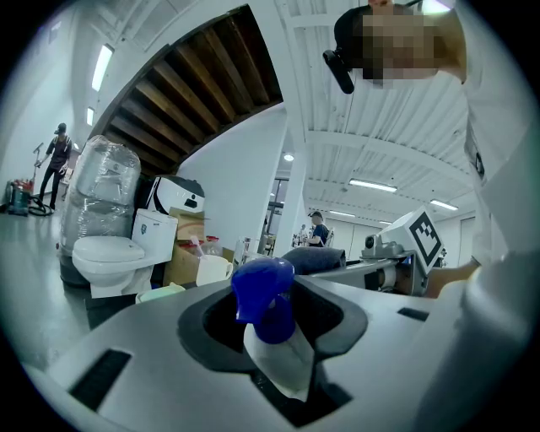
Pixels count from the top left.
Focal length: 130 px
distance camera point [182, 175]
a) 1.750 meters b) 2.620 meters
a)

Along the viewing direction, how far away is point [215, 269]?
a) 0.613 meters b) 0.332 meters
b)

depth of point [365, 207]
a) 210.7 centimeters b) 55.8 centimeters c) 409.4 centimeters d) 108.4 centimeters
c)

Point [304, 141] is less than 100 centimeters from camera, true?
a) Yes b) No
b)

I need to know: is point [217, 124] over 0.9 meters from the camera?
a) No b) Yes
b)

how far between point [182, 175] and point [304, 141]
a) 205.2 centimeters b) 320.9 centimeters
a)

